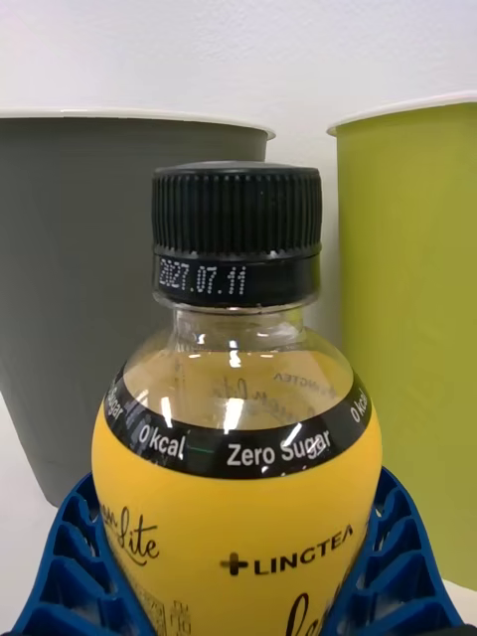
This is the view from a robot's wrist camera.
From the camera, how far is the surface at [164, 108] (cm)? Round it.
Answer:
32 cm
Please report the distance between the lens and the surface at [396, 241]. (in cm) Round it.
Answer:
17 cm
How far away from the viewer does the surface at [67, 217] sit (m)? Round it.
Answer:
0.16 m
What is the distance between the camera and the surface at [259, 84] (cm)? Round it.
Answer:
30 cm
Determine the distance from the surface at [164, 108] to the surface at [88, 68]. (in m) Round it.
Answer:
0.07 m
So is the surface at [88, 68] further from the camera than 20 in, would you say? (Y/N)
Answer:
N
